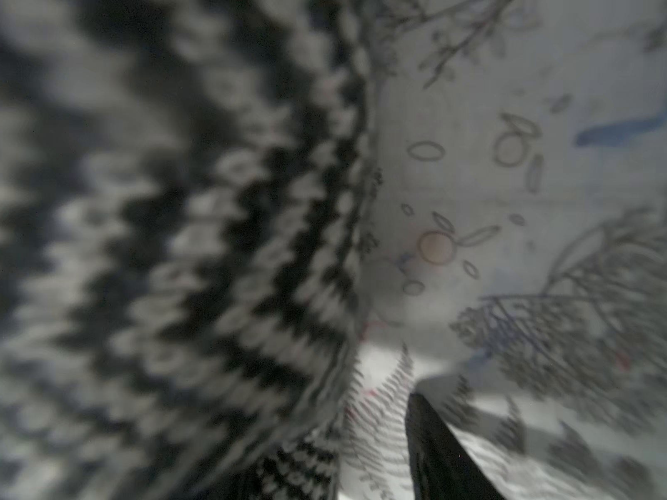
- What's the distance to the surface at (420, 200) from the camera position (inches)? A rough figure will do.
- The surface at (420, 200) sits about 3 inches away.
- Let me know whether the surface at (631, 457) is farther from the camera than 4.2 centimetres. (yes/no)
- yes
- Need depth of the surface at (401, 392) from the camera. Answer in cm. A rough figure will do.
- It's roughly 10 centimetres from the lens.
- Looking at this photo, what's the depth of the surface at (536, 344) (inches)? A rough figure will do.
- Around 3 inches.
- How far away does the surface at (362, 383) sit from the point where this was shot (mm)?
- Roughly 108 millimetres from the viewpoint.
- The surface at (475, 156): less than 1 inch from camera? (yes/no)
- no
